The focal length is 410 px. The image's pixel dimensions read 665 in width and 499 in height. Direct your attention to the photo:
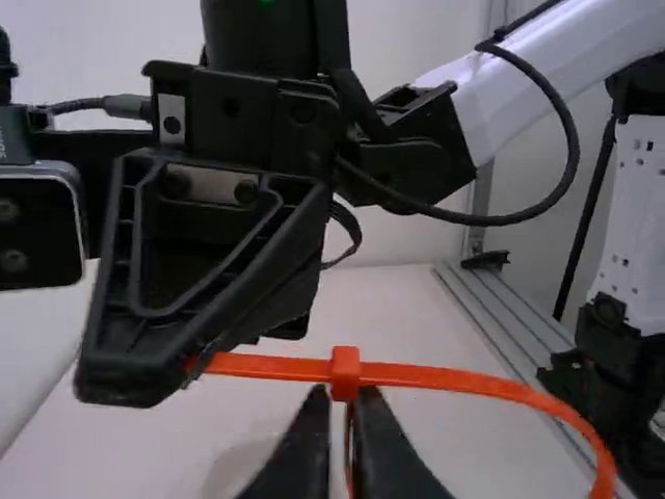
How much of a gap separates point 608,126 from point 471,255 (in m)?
0.374

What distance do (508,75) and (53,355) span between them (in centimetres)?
70.3

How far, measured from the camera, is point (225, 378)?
60.3 cm

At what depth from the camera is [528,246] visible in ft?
3.275

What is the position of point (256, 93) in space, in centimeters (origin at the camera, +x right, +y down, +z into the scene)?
(-2.8, -5.3, 13.4)

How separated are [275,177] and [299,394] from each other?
502mm

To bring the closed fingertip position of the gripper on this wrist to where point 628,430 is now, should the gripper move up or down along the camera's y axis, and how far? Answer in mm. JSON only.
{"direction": "down", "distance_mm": 155}

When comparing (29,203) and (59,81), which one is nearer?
(29,203)

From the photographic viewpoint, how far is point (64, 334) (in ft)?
2.113

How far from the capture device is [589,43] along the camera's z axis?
248 millimetres

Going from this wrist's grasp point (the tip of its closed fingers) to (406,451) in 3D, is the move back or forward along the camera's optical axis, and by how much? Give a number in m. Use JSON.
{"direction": "back", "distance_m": 0.033}

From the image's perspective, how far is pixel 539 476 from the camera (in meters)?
0.448

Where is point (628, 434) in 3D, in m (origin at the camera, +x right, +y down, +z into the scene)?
(0.307, 0.193, 0.430)

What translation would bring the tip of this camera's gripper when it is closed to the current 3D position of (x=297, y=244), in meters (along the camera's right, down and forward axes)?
(-0.013, -0.037, 0.021)

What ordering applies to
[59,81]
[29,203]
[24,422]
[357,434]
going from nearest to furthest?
[357,434] → [29,203] → [24,422] → [59,81]

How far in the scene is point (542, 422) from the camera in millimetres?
520

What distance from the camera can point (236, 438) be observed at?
0.501m

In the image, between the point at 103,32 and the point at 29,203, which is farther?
the point at 103,32

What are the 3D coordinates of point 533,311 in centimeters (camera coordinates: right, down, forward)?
(33.9, 10.2, 71.3)

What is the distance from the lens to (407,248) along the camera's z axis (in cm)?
97.7

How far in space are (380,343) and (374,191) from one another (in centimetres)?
51.1

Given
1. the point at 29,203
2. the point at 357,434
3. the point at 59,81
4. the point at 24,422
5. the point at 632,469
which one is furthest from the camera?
the point at 59,81

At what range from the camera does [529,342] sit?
24.82 inches

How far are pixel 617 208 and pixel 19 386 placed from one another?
2.398 feet

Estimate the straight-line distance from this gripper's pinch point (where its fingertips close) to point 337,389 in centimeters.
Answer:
1.1

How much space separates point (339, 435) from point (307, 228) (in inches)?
17.57
